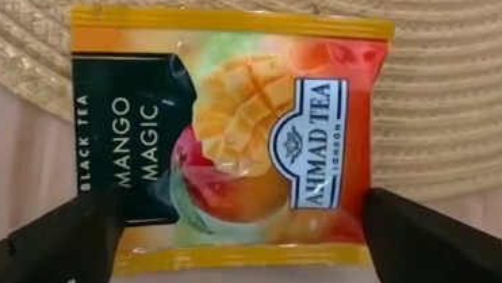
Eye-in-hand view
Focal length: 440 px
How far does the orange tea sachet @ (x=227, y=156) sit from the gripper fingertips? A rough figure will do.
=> Looks like 13 mm.
